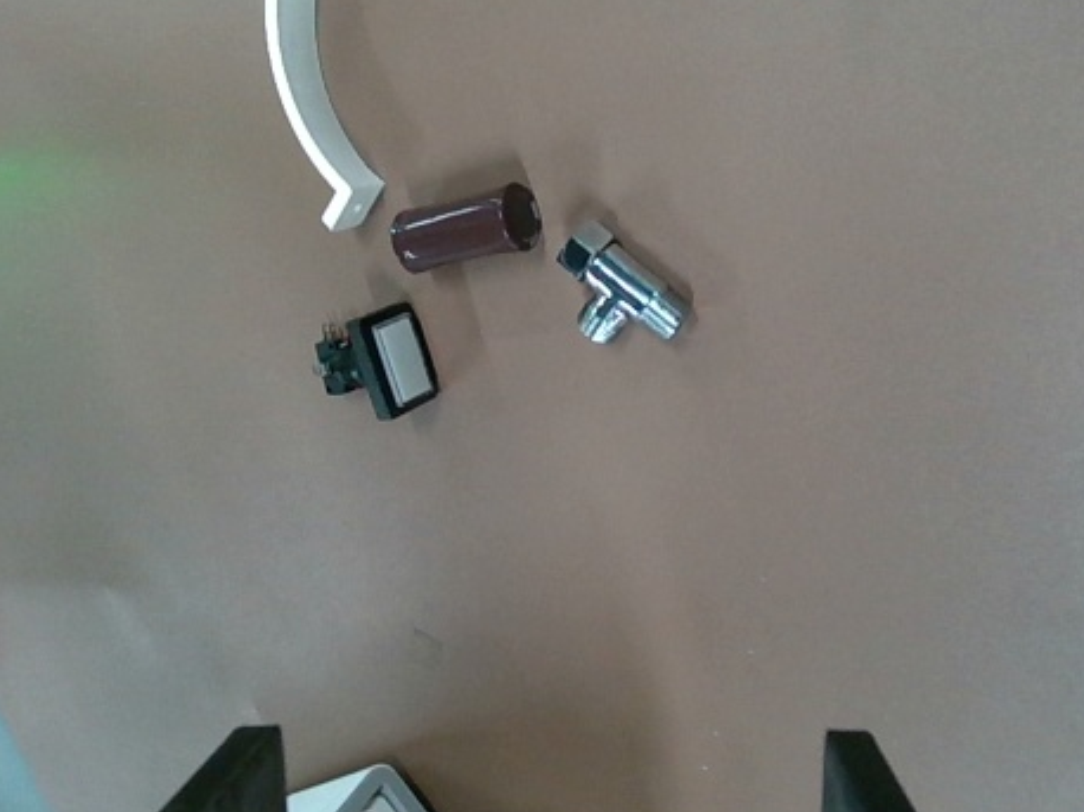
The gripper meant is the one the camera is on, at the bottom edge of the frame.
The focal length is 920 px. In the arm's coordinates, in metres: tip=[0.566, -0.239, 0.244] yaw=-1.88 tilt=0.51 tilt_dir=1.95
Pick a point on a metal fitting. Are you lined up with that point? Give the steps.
Metal fitting: pixel (633, 294)
Going straight down, the gripper lands at: (825, 360)
Error right in the image ≈ -0.077 m
Error up in the image ≈ 0.026 m
Image right, in the arm's axes = (cos(yaw), sin(yaw)) = (cos(-1.88), sin(-1.88)) = (-0.304, -0.953)
Image up, in the arm's axes = (-sin(yaw), cos(yaw)) = (0.953, -0.304)
Move = error right × image right + error up × image up = -0.077 × (-0.304, -0.953) + 0.026 × (0.953, -0.304) = (0.048, 0.065) m
Target = tip + move = (0.566, -0.239) + (0.048, 0.065) = (0.614, -0.174) m
Length of the move = √(0.048² + 0.065²) = 0.081 m
Lined up (within 0.02 m)? 0.081 ≥ 0.02, so no
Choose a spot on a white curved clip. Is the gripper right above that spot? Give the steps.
White curved clip: pixel (289, 8)
Going straight down, the gripper lands at: (825, 360)
Error right in the image ≈ -0.239 m
Error up in the image ≈ 0.139 m
Image right, in the arm's axes = (cos(yaw), sin(yaw)) = (cos(-1.88), sin(-1.88)) = (-0.304, -0.953)
Image up, in the arm's axes = (-sin(yaw), cos(yaw)) = (0.953, -0.304)
Move = error right × image right + error up × image up = -0.239 × (-0.304, -0.953) + 0.139 × (0.953, -0.304) = (0.205, 0.186) m
Target = tip + move = (0.566, -0.239) + (0.205, 0.186) = (0.771, -0.053) m
Length of the move = √(0.205² + 0.186²) = 0.277 m
Lined up (within 0.02 m)? 0.277 ≥ 0.02, so no
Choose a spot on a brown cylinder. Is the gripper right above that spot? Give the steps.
Brown cylinder: pixel (495, 221)
Going straight down, the gripper lands at: (825, 360)
Error right in the image ≈ -0.135 m
Error up in the image ≈ 0.054 m
Image right, in the arm's axes = (cos(yaw), sin(yaw)) = (cos(-1.88), sin(-1.88)) = (-0.304, -0.953)
Image up, in the arm's axes = (-sin(yaw), cos(yaw)) = (0.953, -0.304)
Move = error right × image right + error up × image up = -0.135 × (-0.304, -0.953) + 0.054 × (0.953, -0.304) = (0.093, 0.112) m
Target = tip + move = (0.566, -0.239) + (0.093, 0.112) = (0.659, -0.127) m
Length of the move = √(0.093² + 0.112²) = 0.146 m
Lined up (within 0.02 m)? 0.146 ≥ 0.02, so no
